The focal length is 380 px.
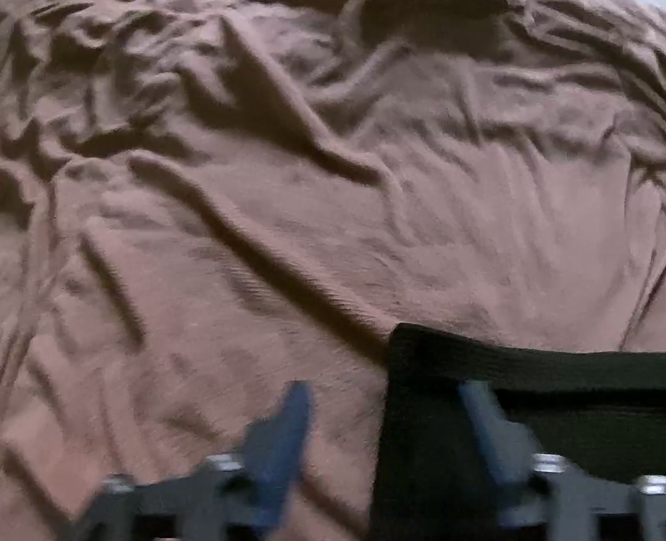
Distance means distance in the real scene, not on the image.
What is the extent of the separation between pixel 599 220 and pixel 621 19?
37.0cm

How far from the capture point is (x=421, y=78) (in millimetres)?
240

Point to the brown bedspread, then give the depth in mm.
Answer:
(318, 209), 196 mm

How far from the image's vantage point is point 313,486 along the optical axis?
0.411 ft

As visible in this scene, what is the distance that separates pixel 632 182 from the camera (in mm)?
191

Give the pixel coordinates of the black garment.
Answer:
(657, 418)

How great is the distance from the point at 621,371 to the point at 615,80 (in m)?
0.265

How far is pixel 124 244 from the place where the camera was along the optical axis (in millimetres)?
197

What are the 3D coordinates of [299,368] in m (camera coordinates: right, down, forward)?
(-0.014, 0.040, 0.152)

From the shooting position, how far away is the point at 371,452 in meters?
0.131

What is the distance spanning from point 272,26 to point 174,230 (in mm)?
200

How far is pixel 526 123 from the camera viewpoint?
0.714ft

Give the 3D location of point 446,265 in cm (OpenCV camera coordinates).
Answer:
(5.3, -0.3, 17.2)

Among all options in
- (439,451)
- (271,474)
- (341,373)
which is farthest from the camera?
(341,373)

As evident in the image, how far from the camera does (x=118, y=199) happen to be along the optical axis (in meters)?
0.220

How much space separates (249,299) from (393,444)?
9.0cm

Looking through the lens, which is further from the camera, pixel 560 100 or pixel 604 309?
pixel 560 100

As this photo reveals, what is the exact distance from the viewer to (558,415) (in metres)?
0.123

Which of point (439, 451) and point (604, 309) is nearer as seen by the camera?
point (439, 451)
